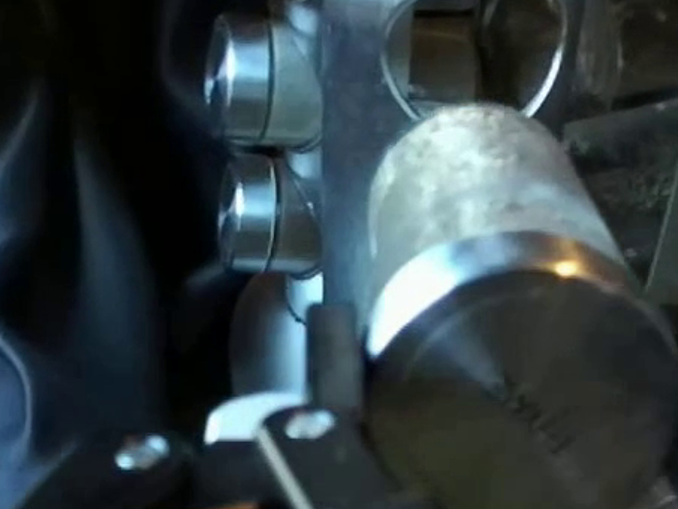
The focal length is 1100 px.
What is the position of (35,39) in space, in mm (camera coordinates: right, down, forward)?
(-123, -87, 438)

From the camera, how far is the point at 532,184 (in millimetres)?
175

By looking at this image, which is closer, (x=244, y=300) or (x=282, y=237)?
(x=282, y=237)

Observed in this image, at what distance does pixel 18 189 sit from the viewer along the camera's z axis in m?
0.410

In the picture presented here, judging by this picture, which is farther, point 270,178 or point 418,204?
point 270,178

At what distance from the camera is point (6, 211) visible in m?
0.404

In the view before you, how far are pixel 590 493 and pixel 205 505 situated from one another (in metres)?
0.063

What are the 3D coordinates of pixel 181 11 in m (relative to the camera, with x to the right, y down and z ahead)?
(-0.066, -0.102, 0.457)

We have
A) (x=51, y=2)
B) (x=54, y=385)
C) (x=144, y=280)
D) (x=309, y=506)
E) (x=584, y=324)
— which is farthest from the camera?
(x=51, y=2)

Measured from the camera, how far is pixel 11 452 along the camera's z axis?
36.0 centimetres

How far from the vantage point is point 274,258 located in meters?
0.389

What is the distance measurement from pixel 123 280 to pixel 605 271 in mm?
282

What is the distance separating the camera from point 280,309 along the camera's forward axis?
41.0 cm

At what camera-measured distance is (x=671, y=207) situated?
1.088ft

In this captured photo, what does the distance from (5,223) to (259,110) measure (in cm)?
11.2

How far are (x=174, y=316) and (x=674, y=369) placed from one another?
294mm

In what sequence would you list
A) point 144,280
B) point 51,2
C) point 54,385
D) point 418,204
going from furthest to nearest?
point 51,2 → point 144,280 → point 54,385 → point 418,204

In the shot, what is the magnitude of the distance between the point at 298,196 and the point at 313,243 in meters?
0.017

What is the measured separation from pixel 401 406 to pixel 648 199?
20.7 centimetres

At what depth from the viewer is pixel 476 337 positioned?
0.149 m

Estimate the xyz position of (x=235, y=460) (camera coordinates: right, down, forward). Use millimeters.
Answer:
(-12, 24, 127)

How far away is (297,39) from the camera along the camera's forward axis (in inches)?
13.97

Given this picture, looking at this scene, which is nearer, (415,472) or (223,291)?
(415,472)
